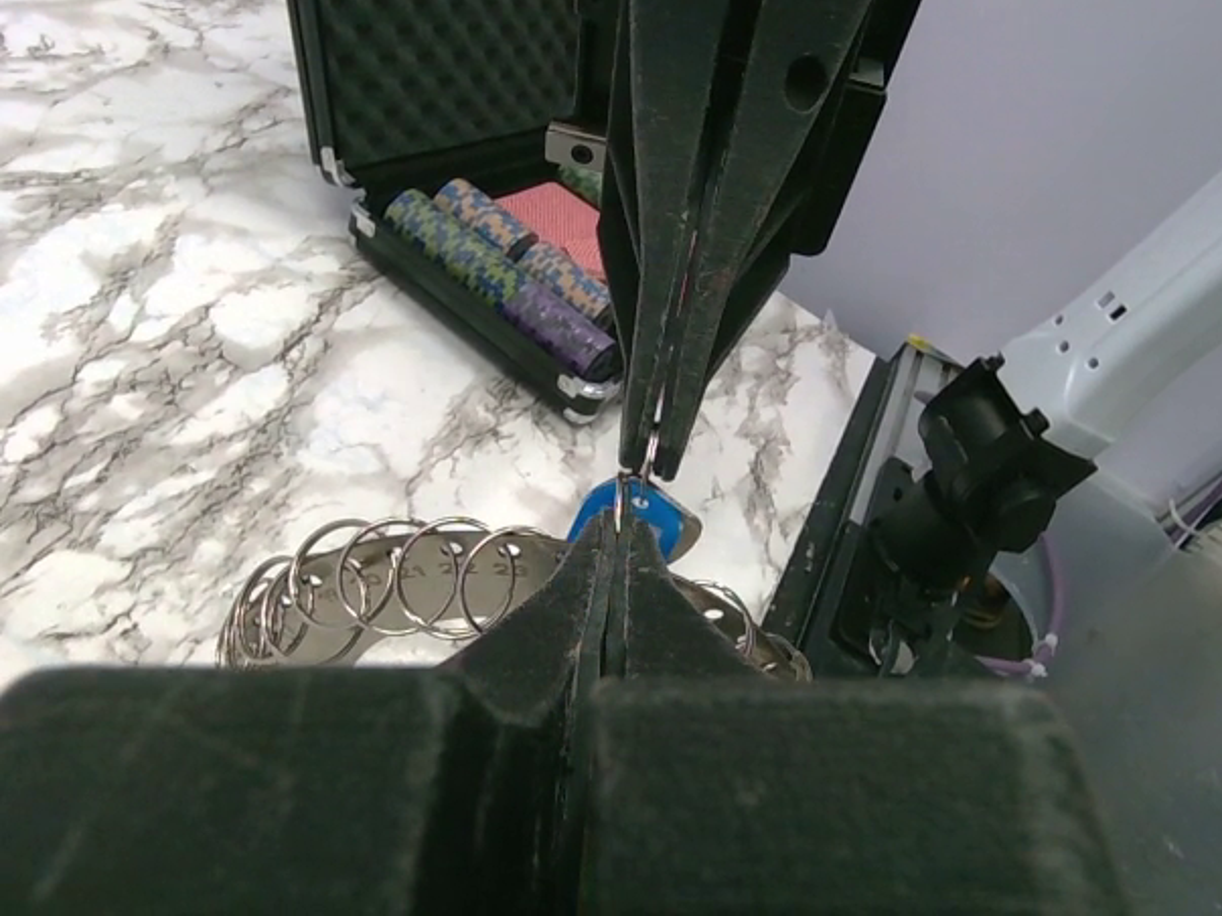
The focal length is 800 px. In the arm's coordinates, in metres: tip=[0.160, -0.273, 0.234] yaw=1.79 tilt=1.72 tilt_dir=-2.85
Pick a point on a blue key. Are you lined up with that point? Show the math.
Blue key: pixel (673, 519)
Spot straight below the gripper: (396, 914)
Error right in the picture ≈ 0.014 m
Error up in the picture ≈ 0.015 m
Picture right, in the arm's axes = (cos(yaw), sin(yaw)) = (cos(1.79), sin(1.79)) = (-0.217, 0.976)
Picture up, in the arm's axes = (-sin(yaw), cos(yaw)) = (-0.976, -0.217)
Move = error right × picture right + error up × picture up = 0.014 × (-0.217, 0.976) + 0.015 × (-0.976, -0.217) = (-0.018, 0.010) m
Target = tip + move = (0.160, -0.273) + (-0.018, 0.010) = (0.142, -0.263) m
Distance to move = √((-0.018)² + 0.010²) = 0.021 m
Lined up (within 0.02 m)? 0.021 ≥ 0.02, so no
